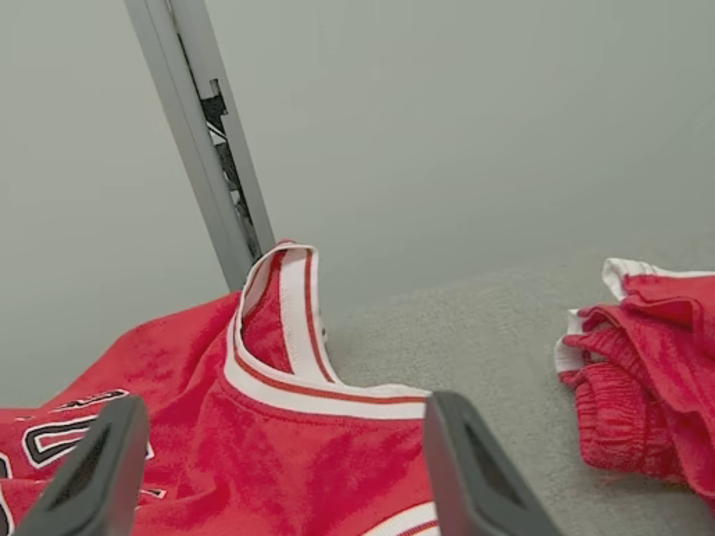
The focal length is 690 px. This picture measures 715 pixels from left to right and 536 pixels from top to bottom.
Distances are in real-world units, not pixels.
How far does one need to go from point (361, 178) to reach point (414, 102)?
0.293 feet

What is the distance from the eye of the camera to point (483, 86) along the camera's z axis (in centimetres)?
71.3

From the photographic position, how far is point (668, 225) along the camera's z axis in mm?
783

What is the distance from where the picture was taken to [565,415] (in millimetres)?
298

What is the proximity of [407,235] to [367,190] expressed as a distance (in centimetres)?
6.7

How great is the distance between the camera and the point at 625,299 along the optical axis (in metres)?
0.275

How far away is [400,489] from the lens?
0.848 ft

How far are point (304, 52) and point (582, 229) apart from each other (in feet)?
1.142

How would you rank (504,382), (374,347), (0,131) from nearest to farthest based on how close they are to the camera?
1. (504,382)
2. (374,347)
3. (0,131)

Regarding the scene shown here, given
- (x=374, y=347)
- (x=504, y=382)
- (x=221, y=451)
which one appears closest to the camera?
(x=221, y=451)

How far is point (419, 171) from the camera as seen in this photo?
0.737 meters

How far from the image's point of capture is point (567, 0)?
693 millimetres

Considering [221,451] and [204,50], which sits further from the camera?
[204,50]

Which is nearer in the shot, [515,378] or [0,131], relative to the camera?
[515,378]

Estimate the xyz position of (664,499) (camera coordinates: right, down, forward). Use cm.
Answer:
(10.8, 8.2, 24.6)

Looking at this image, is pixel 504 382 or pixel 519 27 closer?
pixel 504 382

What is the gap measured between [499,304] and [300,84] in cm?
36.7

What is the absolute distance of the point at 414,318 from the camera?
43.0 cm

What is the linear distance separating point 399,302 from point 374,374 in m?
0.101

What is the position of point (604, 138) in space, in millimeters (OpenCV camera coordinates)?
(245, -129, 743)

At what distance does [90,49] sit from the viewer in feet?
2.137

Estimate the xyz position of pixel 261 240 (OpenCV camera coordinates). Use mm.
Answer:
(-105, -30, 745)
